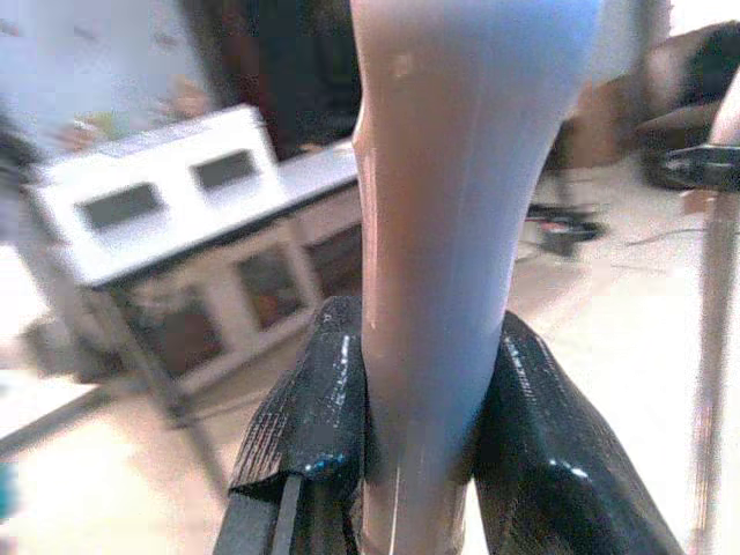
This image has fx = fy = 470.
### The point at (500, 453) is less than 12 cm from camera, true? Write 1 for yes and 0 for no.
1

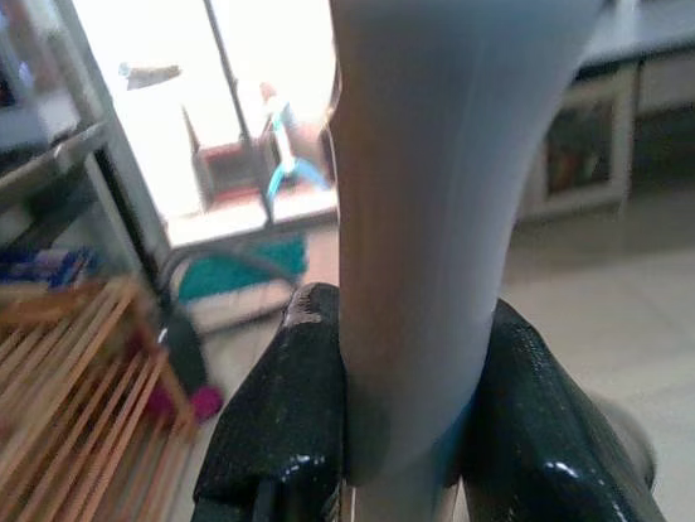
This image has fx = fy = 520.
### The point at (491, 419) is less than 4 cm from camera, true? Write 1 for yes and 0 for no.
0

